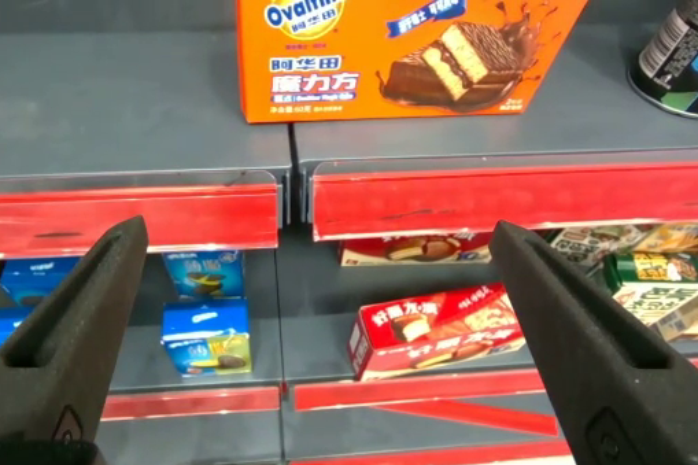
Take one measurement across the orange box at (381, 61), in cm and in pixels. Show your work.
True size ≈ 17.8 cm
Opposite edges: (239, 61), (553, 61)
Size in pixels = 553 − 239 = 314 px
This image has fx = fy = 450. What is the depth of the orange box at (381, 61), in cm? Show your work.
Depth = focal length × true size / size in pixels = 450 × 17.8 / 314 = 25.5 cm
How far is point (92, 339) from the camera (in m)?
0.087
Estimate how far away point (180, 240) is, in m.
0.284
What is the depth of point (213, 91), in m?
0.310
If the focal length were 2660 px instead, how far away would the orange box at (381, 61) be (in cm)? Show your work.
Depth = focal length × true size / size in pixels = 2660 × 17.8 / 314 = 150.8 cm
